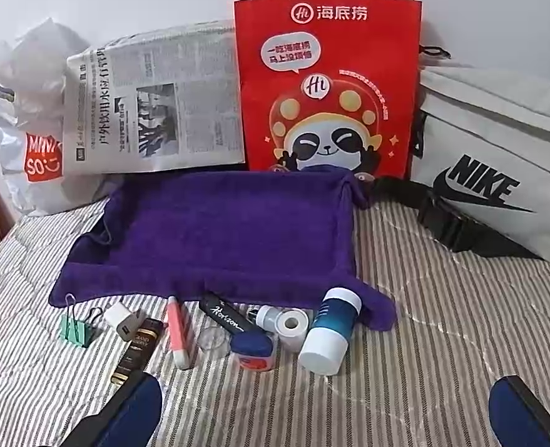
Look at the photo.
true distance the red paper bag near (328,85) to the tape roll near (293,324): 300 millimetres.
direct distance the white charger cube near (124,319)–the white Nike waist bag near (537,160): 469 millimetres.
the purple towel tray near (231,229) camera range: 490 millimetres.
the pink tube near (179,332) depth value: 349 millimetres.
viewer distance to the black Horizon tube near (228,316): 361 millimetres.
depth at the small blue-lidded jar near (254,351): 307 millimetres.
